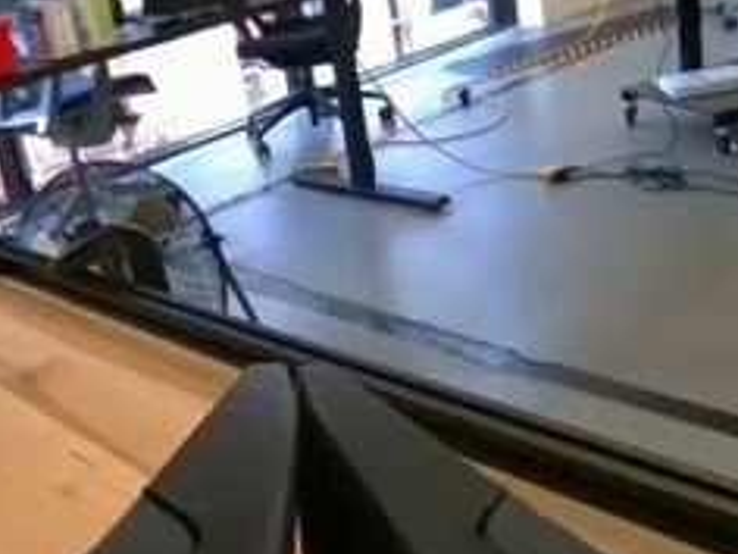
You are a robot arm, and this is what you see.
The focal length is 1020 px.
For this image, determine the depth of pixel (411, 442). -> 0.087m
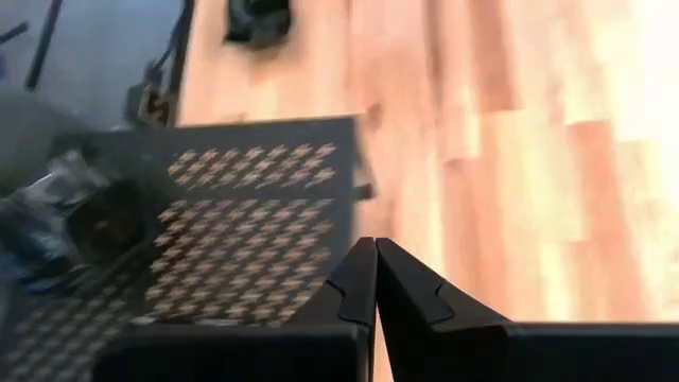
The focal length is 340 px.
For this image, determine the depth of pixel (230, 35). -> 0.430m
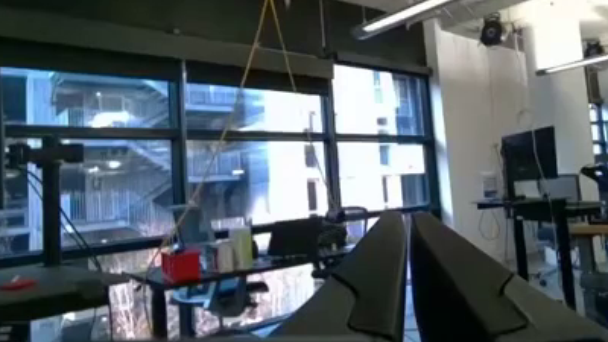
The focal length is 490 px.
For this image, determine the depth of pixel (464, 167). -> 4.280m
